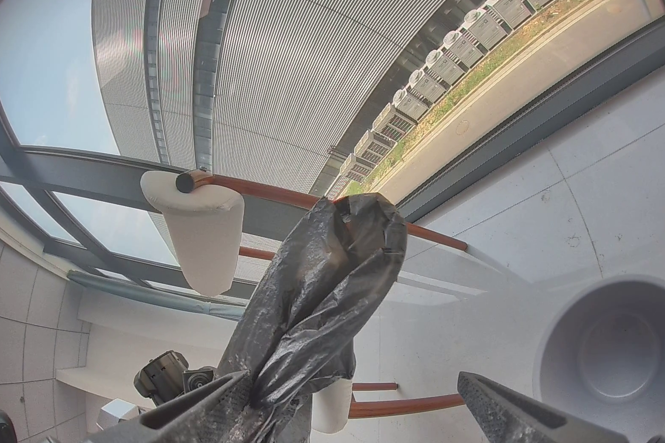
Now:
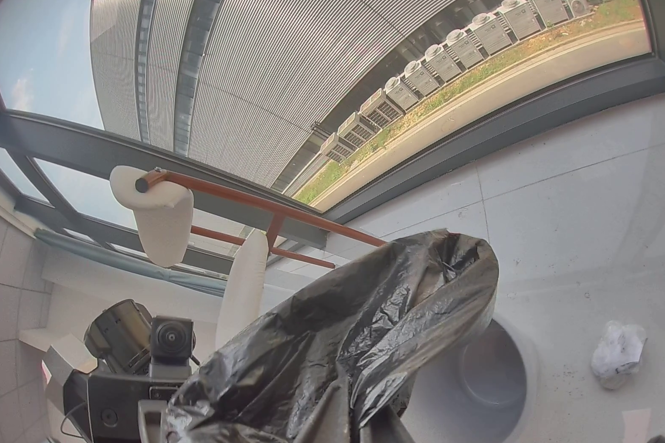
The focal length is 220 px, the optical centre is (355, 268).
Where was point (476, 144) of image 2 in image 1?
[497, 143]
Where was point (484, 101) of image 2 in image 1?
[497, 99]
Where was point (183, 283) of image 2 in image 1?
[220, 316]
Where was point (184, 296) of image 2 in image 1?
[223, 328]
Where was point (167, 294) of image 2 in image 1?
[206, 328]
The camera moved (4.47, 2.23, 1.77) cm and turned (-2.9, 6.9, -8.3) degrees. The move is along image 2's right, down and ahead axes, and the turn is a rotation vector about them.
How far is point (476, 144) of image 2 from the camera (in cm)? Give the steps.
In image 1: (497, 143)
Lens distortion: too large to triangulate
Depth: about 49.3 cm
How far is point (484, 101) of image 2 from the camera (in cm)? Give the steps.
In image 1: (497, 99)
Lens distortion: too large to triangulate
Depth: about 43.1 cm
